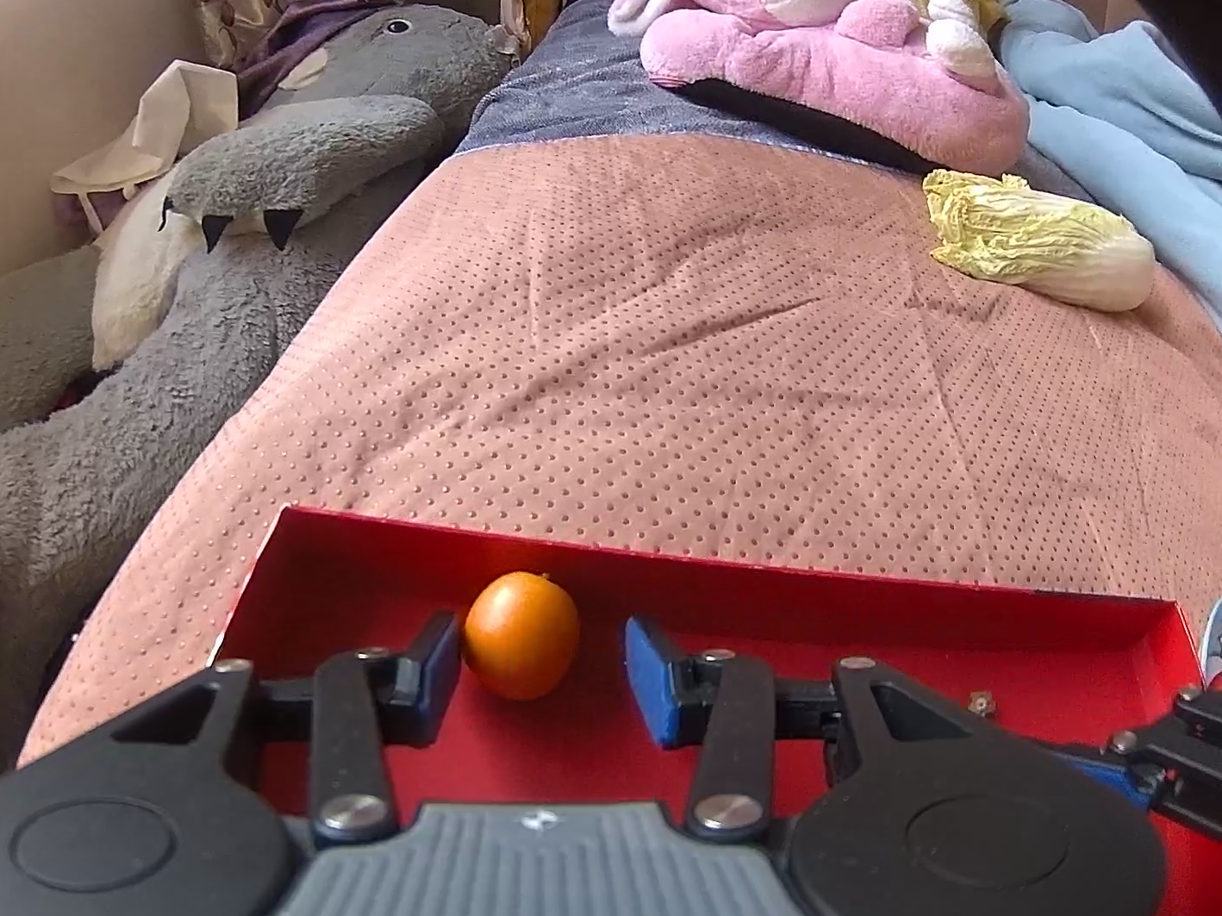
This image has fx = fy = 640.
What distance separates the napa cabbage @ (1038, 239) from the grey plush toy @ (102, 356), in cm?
92.5 centimeters
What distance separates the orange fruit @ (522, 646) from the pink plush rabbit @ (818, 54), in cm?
50.4 centimeters
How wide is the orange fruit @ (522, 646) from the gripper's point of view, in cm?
3.0 centimeters
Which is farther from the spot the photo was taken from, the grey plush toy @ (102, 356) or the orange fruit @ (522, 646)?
the grey plush toy
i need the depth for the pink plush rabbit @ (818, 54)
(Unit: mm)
399 millimeters
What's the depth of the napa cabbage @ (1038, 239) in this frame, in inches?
12.4 inches
